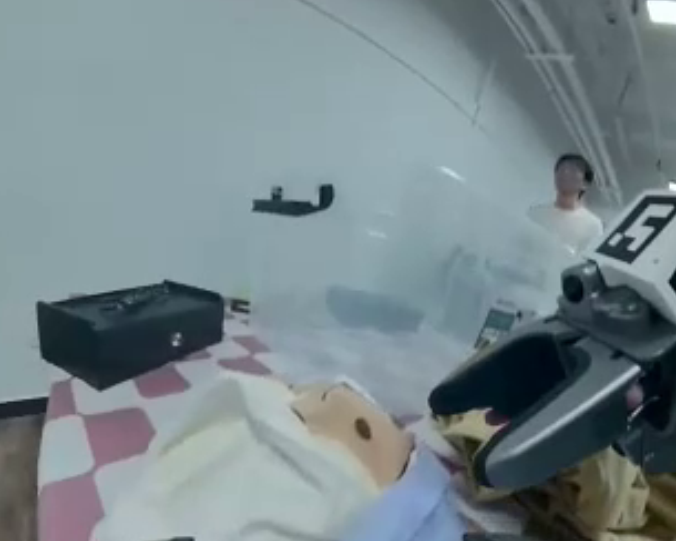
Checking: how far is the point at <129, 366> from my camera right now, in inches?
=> 13.8 inches
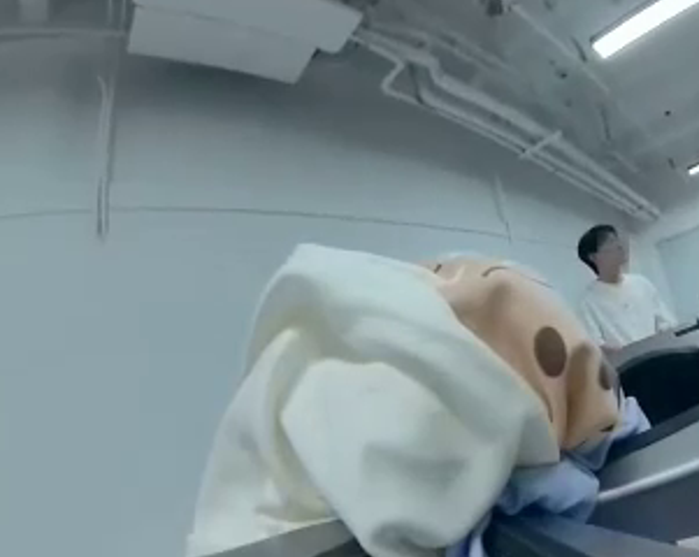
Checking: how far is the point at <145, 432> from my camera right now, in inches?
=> 46.0 inches
